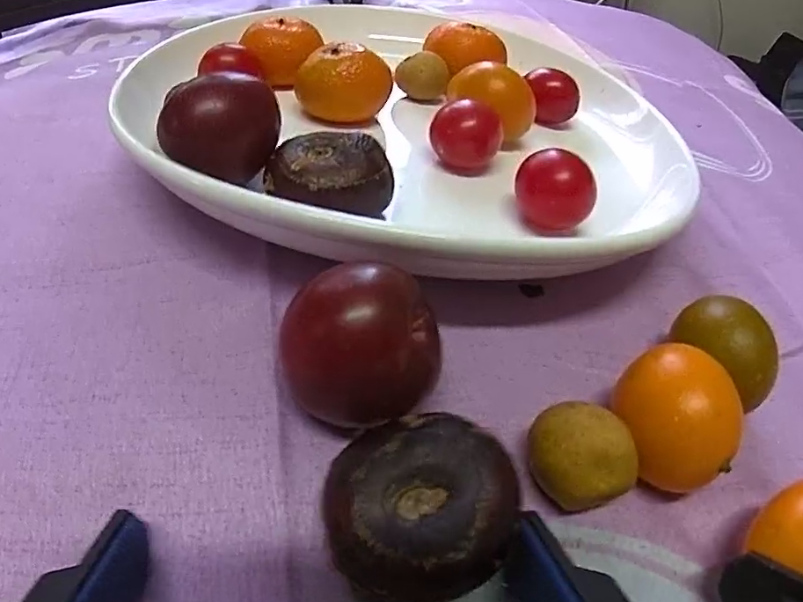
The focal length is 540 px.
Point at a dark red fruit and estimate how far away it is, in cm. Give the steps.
Pixel: (359, 338)
Edge pixels: (334, 266), (382, 422)
Apparent span = sqrt((382 - 334)**2 + (422 - 266)**2) = 163 px
True span ~ 3.7 cm
Distance from the camera = focal length * true span / apparent span = 540 * 3.7 / 163 = 12.3 cm
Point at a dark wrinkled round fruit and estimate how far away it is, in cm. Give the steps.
Pixel: (422, 493)
Edge pixels: (327, 534), (518, 486)
Apparent span = sqrt((518 - 327)**2 + (534 - 486)**2) = 197 px
True span ~ 4.1 cm
Distance from the camera = focal length * true span / apparent span = 540 * 4.1 / 197 = 11.2 cm
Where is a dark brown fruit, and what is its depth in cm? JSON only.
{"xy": [330, 172], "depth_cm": 15.7}
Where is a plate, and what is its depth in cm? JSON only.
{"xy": [462, 211], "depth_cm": 18.6}
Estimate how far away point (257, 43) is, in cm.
22.8
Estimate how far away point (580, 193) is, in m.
0.162
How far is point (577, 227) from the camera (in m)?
0.185
